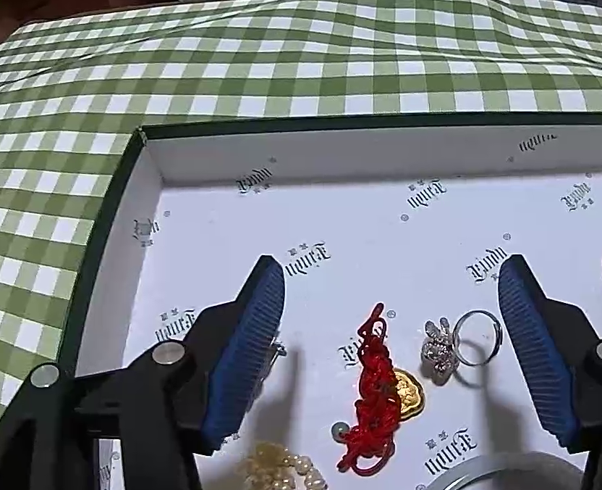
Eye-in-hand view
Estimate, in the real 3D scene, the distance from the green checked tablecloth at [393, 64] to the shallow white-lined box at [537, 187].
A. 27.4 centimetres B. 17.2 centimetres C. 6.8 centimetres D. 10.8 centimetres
D

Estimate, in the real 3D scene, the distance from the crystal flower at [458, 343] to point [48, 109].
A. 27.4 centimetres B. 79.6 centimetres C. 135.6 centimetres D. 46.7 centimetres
A

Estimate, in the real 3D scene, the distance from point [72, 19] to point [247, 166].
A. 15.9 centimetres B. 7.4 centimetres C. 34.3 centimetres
C

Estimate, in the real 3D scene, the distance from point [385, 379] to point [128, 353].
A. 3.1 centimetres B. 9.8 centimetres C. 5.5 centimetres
B

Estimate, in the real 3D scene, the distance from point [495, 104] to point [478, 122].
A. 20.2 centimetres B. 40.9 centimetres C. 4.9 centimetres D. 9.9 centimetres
C

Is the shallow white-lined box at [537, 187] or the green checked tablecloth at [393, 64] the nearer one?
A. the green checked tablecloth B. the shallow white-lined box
B

